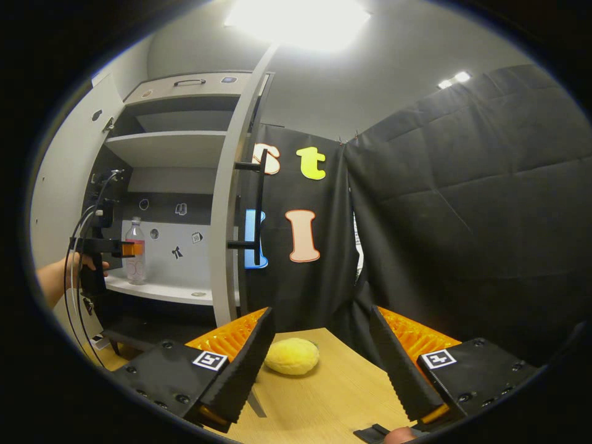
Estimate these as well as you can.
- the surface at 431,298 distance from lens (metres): 0.599
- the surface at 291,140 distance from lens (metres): 1.195
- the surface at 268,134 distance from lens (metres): 1.140
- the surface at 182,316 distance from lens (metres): 0.584
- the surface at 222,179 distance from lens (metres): 0.183
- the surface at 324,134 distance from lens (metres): 1.508
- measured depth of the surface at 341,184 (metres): 1.206
